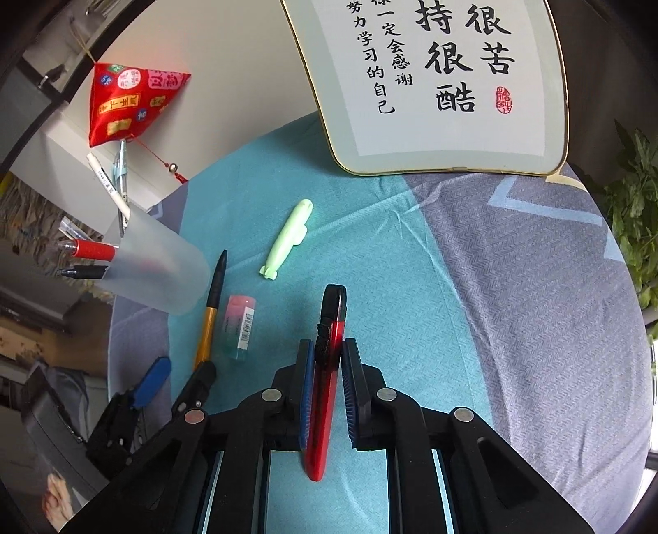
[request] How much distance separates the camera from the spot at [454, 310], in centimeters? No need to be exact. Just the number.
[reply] 13
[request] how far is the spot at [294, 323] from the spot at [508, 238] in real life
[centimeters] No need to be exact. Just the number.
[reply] 16
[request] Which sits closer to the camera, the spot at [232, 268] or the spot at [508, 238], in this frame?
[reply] spot at [508, 238]
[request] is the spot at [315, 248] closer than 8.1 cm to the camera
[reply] Nope
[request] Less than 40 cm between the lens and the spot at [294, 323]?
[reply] Yep
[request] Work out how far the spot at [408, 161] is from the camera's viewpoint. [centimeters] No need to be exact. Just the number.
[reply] 17
